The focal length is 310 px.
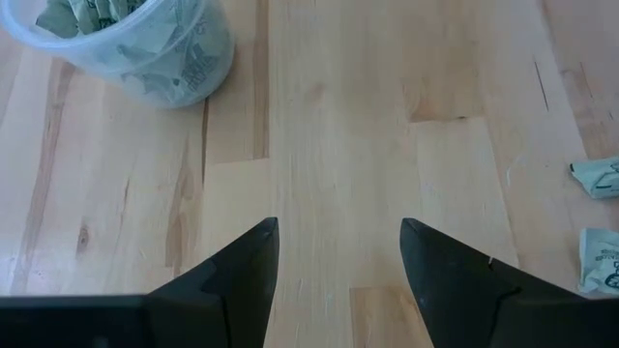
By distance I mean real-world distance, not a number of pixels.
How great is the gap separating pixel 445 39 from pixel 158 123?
20.3 cm

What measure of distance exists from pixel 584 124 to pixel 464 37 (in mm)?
86

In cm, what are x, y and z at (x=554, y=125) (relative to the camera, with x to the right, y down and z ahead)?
(13.8, -3.1, 17.6)

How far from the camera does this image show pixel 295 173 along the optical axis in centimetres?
19.3

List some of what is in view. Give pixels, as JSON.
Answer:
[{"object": "clear cup", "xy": [134, 43]}]

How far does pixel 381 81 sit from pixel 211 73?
109 millimetres

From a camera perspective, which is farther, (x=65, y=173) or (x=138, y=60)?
(x=65, y=173)

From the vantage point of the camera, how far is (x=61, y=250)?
20.4cm

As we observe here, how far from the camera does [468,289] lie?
0.223 ft

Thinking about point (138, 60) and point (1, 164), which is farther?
point (1, 164)

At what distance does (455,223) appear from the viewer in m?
0.169

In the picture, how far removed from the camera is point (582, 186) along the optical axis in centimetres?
16.4

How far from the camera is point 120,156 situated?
0.218 meters

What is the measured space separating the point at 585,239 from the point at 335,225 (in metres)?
0.124

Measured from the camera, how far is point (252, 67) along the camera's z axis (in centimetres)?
22.1

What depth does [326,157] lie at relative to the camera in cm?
19.3

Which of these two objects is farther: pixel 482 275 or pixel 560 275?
pixel 560 275

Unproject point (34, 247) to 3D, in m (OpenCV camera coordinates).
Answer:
(-0.186, 0.046, 0.208)
